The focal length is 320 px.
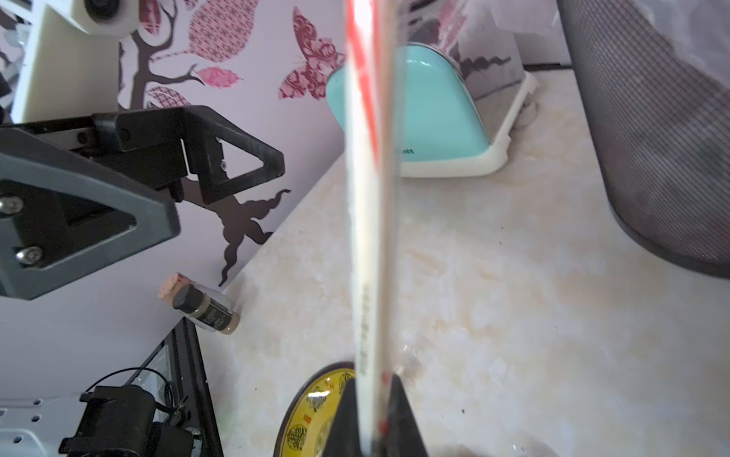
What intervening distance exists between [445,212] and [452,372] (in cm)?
20.4

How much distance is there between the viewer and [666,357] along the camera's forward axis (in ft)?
0.776

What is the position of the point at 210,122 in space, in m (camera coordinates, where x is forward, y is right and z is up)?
(0.219, -0.106, 0.068)

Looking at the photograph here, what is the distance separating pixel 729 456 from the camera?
197 millimetres

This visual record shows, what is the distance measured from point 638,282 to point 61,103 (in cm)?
42.7

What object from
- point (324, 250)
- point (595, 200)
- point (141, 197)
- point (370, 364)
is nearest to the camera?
point (370, 364)

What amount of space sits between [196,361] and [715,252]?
69.6 cm

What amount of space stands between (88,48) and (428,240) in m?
0.371

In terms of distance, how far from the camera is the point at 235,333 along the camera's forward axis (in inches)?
22.46

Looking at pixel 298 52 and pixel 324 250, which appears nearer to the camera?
pixel 324 250

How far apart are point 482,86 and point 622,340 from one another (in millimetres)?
281

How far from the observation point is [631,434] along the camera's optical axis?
8.90 inches

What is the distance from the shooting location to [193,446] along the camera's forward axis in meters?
0.435

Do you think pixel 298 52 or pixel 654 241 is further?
pixel 298 52

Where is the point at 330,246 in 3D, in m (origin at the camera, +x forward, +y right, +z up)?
(0.559, -0.059, -0.028)

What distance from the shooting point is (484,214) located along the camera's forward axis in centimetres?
40.7

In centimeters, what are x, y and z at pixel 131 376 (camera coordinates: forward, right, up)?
(67.6, -47.6, -28.0)

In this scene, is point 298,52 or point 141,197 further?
point 298,52

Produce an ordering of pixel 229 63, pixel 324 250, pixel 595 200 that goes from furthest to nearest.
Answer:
1. pixel 229 63
2. pixel 324 250
3. pixel 595 200

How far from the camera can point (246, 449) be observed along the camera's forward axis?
1.362 ft

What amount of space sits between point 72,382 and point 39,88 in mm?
707

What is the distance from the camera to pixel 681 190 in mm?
208

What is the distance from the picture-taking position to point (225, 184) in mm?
237
